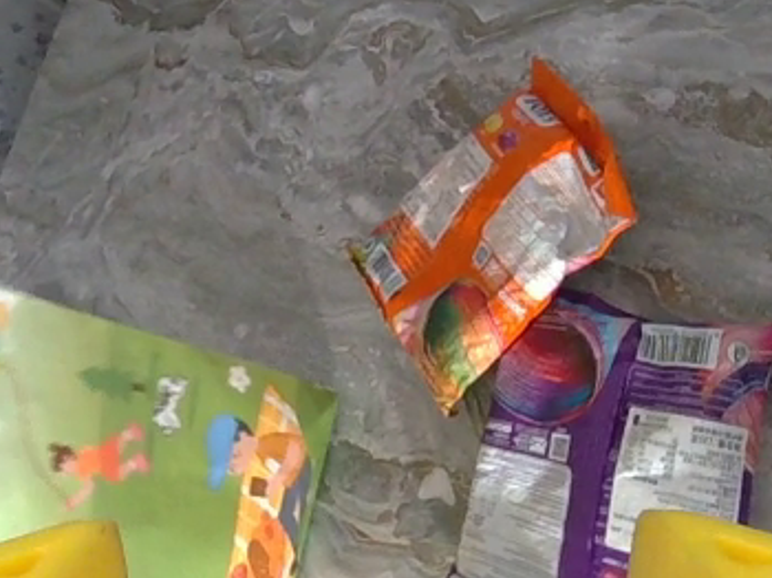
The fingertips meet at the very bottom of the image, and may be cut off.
For the fingertips to be even with the purple foil packet at 623,415, the arm must advance 232 mm.
The orange packet at 526,201 sits 340 mm from the gripper's fingertips.
The lateral shift required before the jaws line up with the purple foil packet at 623,415 is 109 mm to the right.
